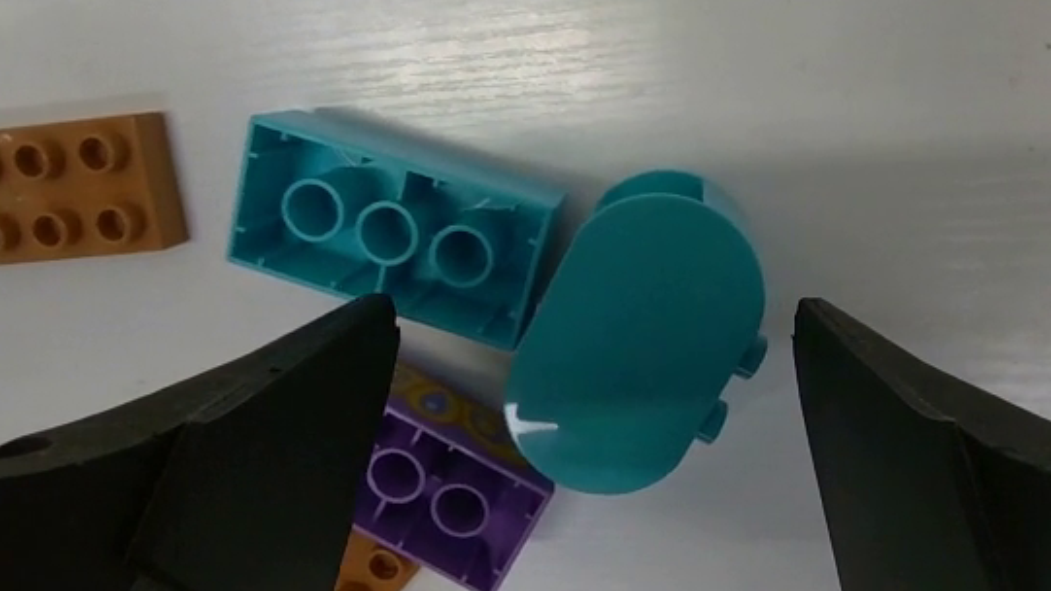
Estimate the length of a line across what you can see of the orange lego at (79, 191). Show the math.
Actual size ~ 3.1 cm
Opposite edges: (72, 122), (86, 255)
Size in the image = sqrt((86 - 72)**2 + (255 - 122)**2) = 134 px
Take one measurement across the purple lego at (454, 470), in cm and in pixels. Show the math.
Actual size ~ 3.5 cm
Opposite edges: (410, 555), (487, 409)
Size in the image = sqrt((487 - 410)**2 + (555 - 409)**2) = 165 px
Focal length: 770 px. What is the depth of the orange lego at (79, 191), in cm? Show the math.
Distance = focal length * actual size / size in the image = 770 * 3.1 / 134 = 17.8 cm
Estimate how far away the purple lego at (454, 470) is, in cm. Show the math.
Distance = focal length * actual size / size in the image = 770 * 3.5 / 165 = 16.3 cm
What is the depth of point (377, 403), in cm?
14.0
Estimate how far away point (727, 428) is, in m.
0.177
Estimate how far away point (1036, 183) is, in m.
0.159
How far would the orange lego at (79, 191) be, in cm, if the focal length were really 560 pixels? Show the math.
Distance = focal length * actual size / size in the image = 560 * 3.1 / 134 = 13.0 cm
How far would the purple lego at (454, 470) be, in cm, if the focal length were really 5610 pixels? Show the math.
Distance = focal length * actual size / size in the image = 5610 * 3.5 / 165 = 119.0 cm
